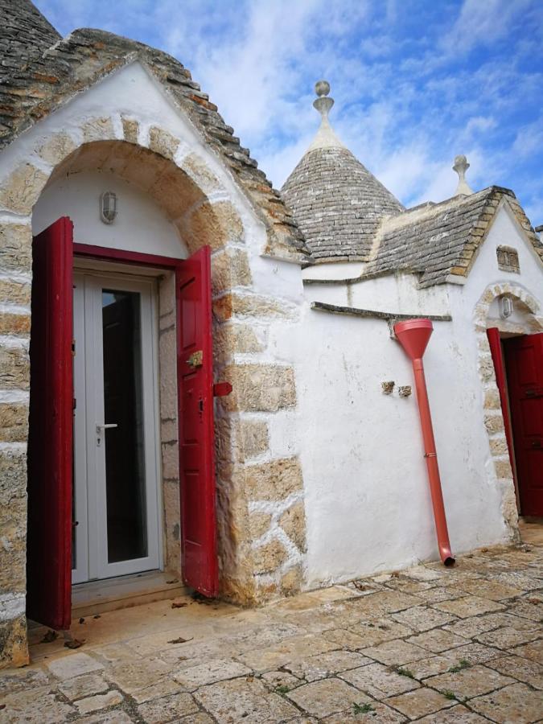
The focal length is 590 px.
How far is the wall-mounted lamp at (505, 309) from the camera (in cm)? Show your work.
Edge pixels: (505, 296), (507, 318)
Real span: about 24.5 cm
Span in pixels = sqrt((507 - 505)^2 + (318 - 296)^2) = 22 px
Distance = focal length * real span / span in pixels = 590 * 24.5 / 22 = 657.0 cm
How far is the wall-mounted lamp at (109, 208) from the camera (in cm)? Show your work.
Edge pixels: (108, 191), (108, 225)
Real span: about 23.6 cm
Span in pixels = 225 - 191 = 34 px
Distance = focal length * real span / span in pixels = 590 * 23.6 / 34 = 409.5 cm
